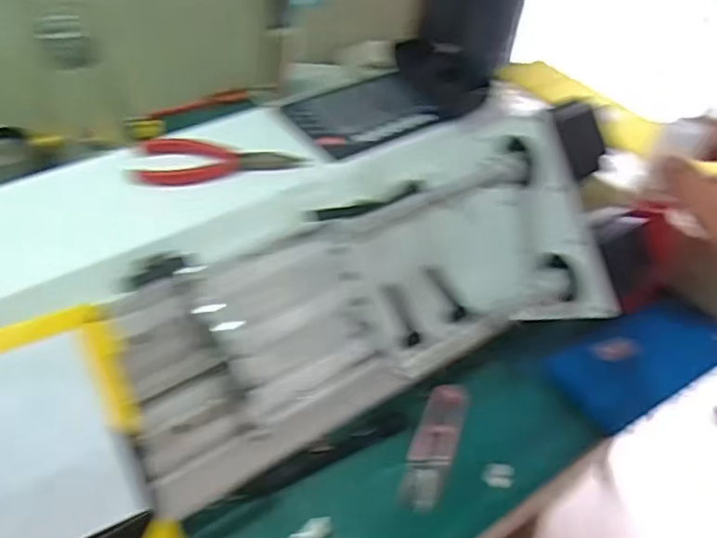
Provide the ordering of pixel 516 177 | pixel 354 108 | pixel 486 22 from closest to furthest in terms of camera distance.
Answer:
pixel 516 177 < pixel 354 108 < pixel 486 22

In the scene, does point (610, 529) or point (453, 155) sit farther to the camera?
point (610, 529)

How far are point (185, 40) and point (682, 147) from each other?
0.780 metres

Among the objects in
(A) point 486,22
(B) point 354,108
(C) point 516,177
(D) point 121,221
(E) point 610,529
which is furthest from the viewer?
(E) point 610,529

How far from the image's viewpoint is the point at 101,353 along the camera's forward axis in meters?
0.365

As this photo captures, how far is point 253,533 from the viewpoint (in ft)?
1.377

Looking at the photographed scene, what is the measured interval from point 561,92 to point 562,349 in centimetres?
42.5

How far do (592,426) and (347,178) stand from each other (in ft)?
0.869

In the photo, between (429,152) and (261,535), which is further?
(429,152)

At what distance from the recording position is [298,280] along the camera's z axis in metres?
0.448

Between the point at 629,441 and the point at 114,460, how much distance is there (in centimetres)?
114.3

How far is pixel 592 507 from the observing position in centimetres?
130.6

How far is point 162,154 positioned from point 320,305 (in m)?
0.167

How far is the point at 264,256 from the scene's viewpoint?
0.430 meters

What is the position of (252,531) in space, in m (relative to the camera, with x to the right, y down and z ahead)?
(-0.069, 0.171, 0.421)

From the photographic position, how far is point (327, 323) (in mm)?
462

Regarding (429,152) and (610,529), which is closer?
(429,152)

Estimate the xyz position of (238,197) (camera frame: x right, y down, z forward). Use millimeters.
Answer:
(-88, -53, 474)

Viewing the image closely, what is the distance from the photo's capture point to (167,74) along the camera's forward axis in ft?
3.489

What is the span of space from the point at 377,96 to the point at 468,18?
418mm

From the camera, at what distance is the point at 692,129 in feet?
1.575

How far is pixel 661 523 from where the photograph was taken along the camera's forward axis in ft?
3.971

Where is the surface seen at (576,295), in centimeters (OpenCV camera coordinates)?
(14.2, 1.7, 42.2)
